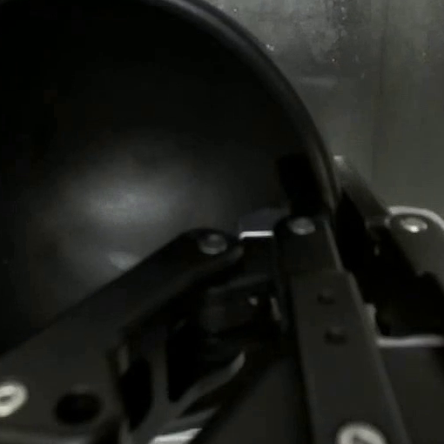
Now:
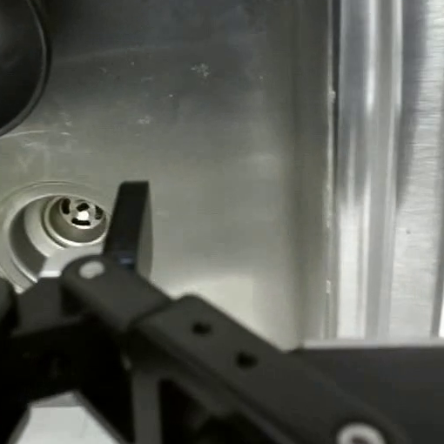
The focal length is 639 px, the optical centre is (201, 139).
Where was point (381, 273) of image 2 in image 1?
out of view
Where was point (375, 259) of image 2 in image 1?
out of view
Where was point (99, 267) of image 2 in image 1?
on the gripper
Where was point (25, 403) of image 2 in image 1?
on the gripper
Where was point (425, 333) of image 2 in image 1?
out of view
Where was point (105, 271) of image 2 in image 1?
on the gripper
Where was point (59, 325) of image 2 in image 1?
on the gripper
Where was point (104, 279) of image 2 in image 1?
on the gripper
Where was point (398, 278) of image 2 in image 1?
out of view
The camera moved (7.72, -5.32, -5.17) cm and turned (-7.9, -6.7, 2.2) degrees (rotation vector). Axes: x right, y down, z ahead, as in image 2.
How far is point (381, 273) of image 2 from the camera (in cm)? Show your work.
In image 1: out of view, so can't triangulate
Depth by eye ≈ 29.9 cm
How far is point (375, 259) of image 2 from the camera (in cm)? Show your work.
In image 1: out of view, so can't triangulate
Depth by eye ≈ 29.6 cm
